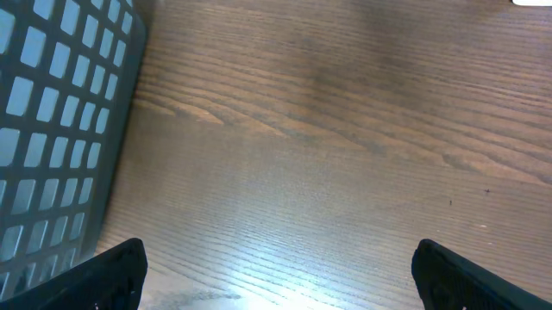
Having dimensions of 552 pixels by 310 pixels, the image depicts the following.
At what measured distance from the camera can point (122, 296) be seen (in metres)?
0.085

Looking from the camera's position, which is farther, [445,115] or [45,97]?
[445,115]

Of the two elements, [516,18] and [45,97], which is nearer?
[45,97]

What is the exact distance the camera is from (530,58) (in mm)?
294

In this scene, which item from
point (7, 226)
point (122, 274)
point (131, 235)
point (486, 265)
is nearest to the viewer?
point (122, 274)

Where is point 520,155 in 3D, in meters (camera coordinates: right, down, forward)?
(0.251, -0.001, 0.287)

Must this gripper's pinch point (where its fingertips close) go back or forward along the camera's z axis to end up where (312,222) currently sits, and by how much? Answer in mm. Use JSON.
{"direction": "forward", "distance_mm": 211}

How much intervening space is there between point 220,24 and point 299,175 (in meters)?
0.207

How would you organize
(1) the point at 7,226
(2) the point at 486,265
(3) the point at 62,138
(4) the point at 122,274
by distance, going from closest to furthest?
(4) the point at 122,274, (1) the point at 7,226, (3) the point at 62,138, (2) the point at 486,265

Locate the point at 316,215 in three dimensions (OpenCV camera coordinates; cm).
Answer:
(4.2, 6.5, 30.7)

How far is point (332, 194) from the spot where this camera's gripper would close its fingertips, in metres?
0.220

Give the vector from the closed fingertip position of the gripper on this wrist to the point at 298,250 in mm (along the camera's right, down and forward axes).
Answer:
(24, 69, 210)

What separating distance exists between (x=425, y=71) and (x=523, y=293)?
296mm

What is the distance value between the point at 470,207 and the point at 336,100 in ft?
0.589

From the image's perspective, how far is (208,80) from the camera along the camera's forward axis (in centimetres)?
33.6

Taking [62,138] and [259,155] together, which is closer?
[62,138]

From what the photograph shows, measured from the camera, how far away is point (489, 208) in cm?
28.6

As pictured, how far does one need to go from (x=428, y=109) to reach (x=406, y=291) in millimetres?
194

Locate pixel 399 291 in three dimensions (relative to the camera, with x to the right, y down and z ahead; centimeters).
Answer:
(12.7, 14.1, 28.9)

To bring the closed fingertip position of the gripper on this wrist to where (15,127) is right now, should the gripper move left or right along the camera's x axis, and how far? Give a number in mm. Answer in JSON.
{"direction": "left", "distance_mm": 184}

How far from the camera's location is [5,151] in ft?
0.629

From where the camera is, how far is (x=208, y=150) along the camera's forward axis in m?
0.328

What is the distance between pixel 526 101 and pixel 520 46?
0.059 m

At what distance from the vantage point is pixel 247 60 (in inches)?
13.08

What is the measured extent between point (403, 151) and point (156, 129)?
0.286 meters

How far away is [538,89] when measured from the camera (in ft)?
0.952

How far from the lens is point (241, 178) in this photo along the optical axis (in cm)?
32.1
